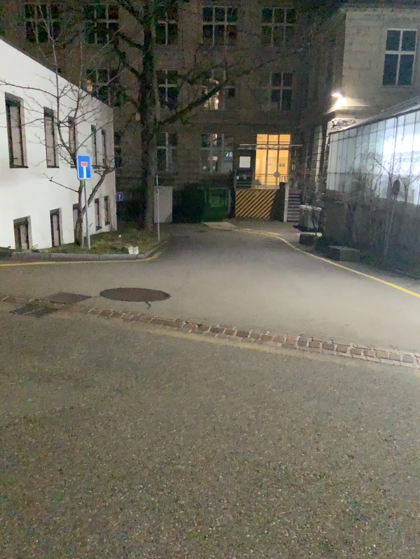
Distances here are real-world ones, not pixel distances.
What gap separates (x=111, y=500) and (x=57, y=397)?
1.23m

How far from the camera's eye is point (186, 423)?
3164 millimetres

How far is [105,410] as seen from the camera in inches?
129

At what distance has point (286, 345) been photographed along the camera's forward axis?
15.4 ft

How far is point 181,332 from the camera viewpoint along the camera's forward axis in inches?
193

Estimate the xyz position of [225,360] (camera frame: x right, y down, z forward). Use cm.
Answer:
(15, 80, 430)

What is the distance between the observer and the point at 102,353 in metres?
4.26

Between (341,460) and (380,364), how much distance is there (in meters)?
1.72

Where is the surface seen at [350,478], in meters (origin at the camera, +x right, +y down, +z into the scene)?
(0.81, 1.18, 2.67)

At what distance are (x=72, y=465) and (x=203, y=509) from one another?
2.63 ft

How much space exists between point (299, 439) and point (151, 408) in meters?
1.06

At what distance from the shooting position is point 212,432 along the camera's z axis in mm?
3076

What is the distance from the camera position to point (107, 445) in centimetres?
285

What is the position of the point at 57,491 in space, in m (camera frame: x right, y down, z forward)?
(-0.79, 1.13, 2.42)

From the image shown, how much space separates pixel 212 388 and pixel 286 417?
67cm

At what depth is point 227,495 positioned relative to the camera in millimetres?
2473

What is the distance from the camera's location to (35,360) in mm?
4039
